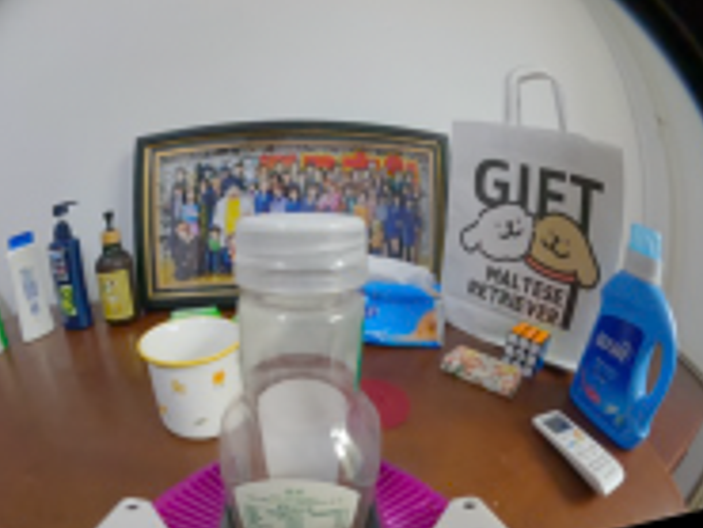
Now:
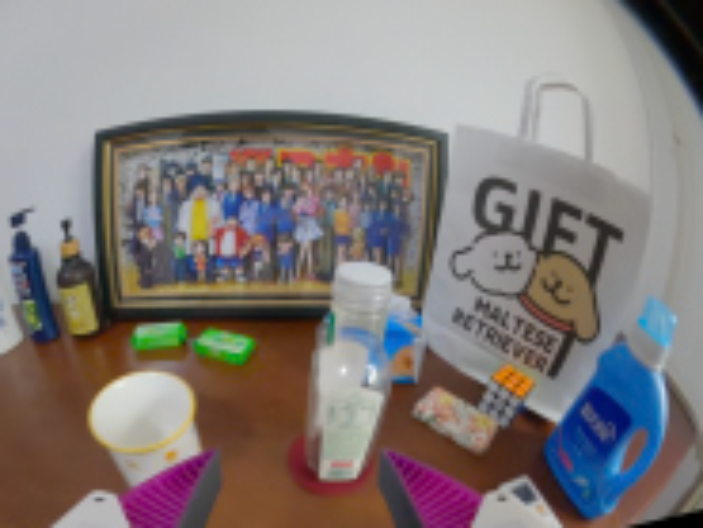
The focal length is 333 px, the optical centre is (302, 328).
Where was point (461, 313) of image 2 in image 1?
[475, 283]
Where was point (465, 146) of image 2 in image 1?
[462, 137]
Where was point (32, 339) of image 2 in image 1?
[64, 328]
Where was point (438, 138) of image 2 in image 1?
[440, 140]
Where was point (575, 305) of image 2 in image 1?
[574, 257]
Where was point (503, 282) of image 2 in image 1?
[508, 248]
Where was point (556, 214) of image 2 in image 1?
[544, 180]
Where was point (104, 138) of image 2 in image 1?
[145, 144]
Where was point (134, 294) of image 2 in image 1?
[169, 286]
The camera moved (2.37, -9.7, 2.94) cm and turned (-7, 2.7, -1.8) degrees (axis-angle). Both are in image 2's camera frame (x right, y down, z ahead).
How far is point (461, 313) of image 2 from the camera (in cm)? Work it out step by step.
Match in image 1: (475, 283)
Lens distortion: too large to triangulate
Estimated depth: about 43.8 cm
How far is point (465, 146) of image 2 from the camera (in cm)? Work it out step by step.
Match in image 1: (462, 137)
Lens distortion: too large to triangulate
Estimated depth: about 35.3 cm
